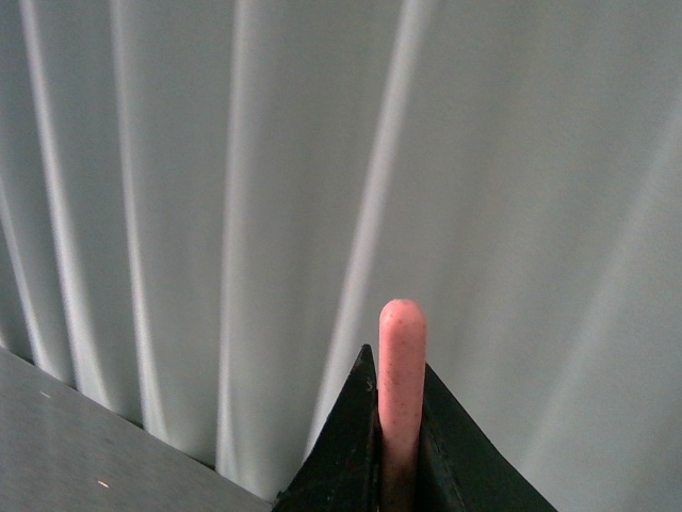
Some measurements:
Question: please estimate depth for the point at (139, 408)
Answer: It's 649 mm away.

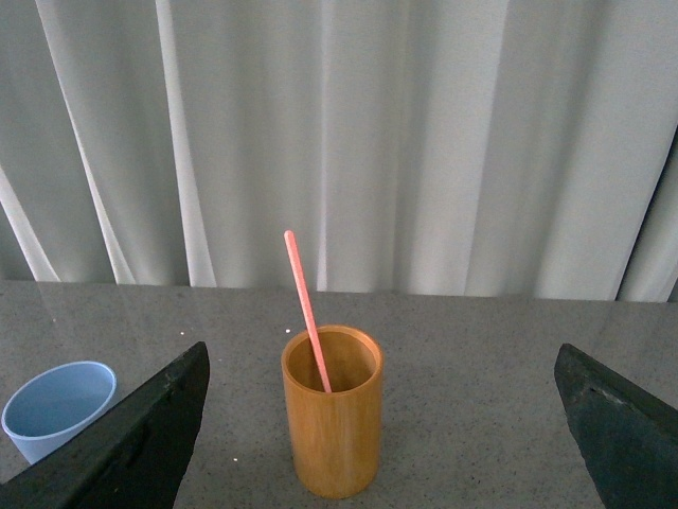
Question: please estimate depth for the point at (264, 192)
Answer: It's 603 mm away.

